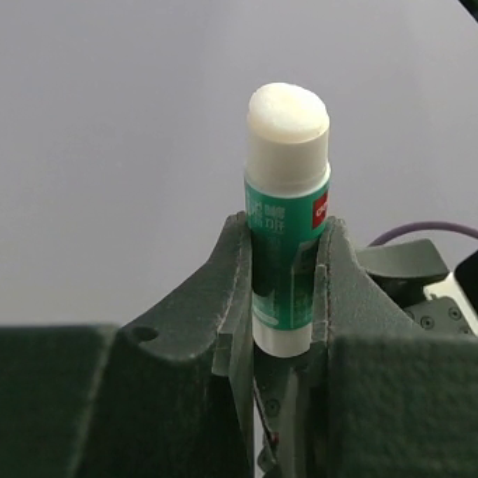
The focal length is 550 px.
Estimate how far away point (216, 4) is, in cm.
78.5
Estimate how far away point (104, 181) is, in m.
0.750
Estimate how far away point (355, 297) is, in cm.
9.0
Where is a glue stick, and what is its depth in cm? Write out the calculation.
Pixel: (286, 171)
Endpoints: (247, 220), (324, 220)
Size in the image = 324 - 247 = 77 px
Physical size ~ 1.8 cm
Distance from the camera = focal length * physical size / size in the image = 550 * 1.8 / 77 = 12.9 cm
